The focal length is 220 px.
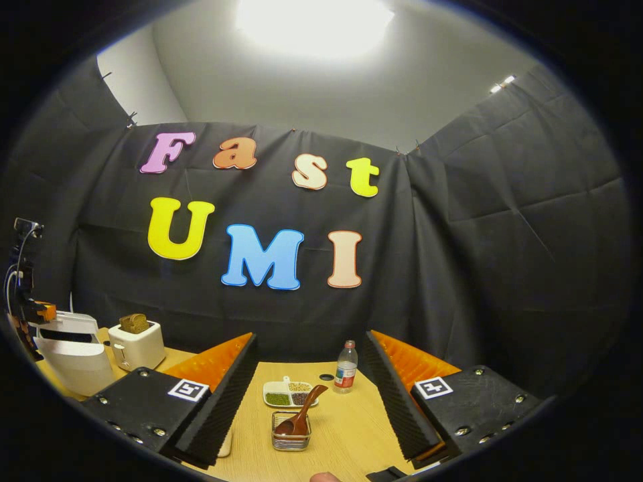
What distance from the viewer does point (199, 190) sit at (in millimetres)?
897

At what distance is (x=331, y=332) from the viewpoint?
0.92 m

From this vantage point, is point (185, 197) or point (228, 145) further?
point (228, 145)

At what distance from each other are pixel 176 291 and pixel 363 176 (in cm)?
118.2

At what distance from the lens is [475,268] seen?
65.6cm

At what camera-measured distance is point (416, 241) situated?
999 mm

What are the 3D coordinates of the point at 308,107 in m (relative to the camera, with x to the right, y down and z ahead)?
(-0.125, -1.738, 2.022)

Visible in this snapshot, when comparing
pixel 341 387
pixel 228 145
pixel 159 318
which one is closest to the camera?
pixel 341 387

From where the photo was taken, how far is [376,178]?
1189mm

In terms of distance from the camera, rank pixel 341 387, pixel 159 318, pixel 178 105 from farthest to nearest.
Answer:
1. pixel 178 105
2. pixel 159 318
3. pixel 341 387

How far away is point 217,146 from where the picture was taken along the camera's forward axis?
3.159 feet

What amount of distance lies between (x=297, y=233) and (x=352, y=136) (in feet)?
6.60

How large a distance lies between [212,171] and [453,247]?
1.20m

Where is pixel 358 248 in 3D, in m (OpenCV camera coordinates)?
(0.178, 0.042, 1.037)

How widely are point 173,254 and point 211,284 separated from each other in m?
0.24

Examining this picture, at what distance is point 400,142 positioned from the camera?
91.70 inches

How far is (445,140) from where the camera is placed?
987 millimetres

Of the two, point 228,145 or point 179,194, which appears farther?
point 228,145

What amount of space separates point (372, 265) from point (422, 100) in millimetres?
2103

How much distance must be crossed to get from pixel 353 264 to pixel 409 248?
0.29m

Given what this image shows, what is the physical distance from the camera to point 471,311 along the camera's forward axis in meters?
0.63

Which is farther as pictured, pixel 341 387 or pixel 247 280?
pixel 247 280

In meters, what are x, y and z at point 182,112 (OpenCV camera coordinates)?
(-1.780, -1.927, 1.870)
